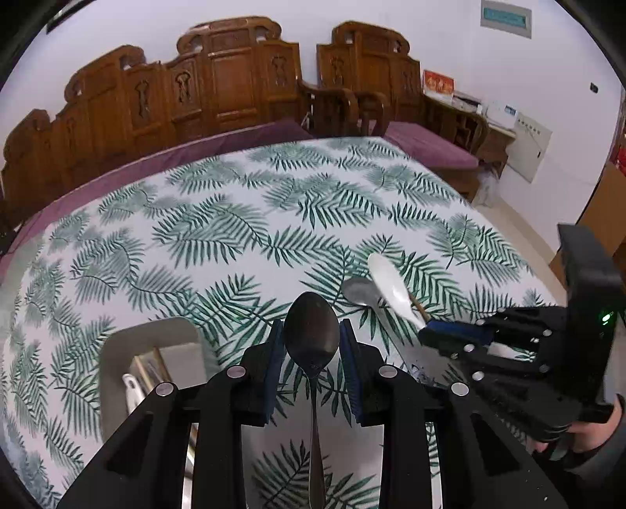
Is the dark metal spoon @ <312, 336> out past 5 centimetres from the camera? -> Yes
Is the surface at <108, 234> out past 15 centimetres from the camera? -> Yes
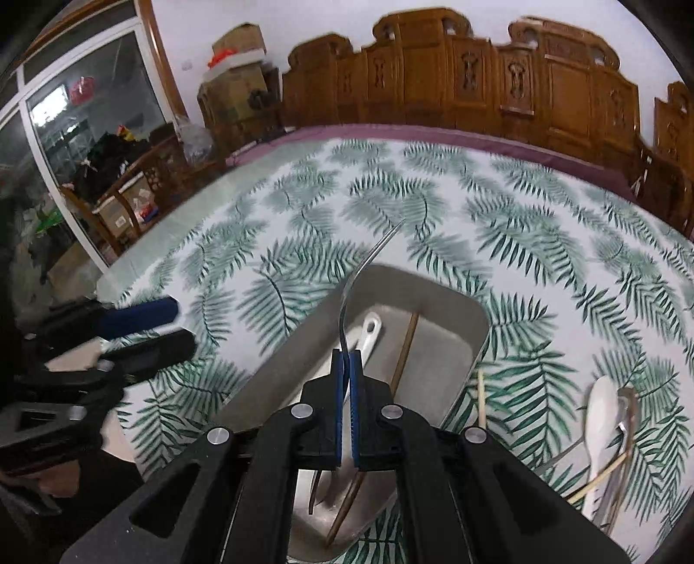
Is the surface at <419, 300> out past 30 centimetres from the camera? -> No
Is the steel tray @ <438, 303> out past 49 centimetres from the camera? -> No
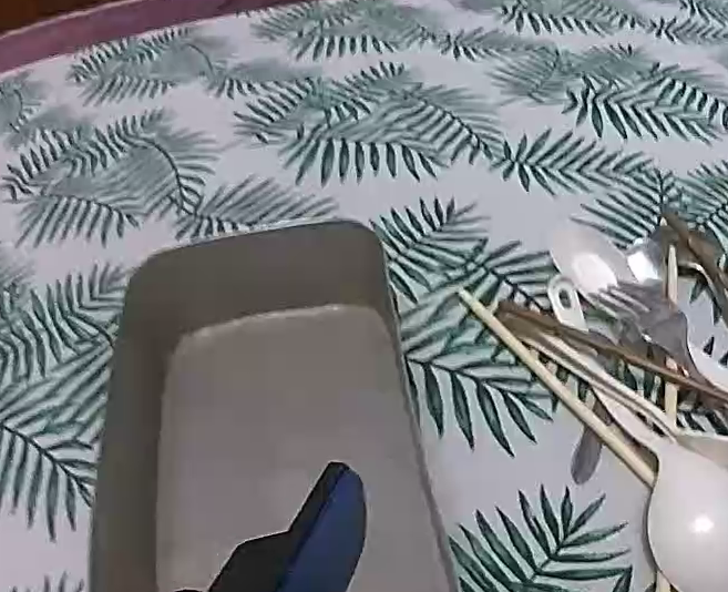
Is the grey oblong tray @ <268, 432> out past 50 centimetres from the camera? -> No
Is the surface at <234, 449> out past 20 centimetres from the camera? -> Yes
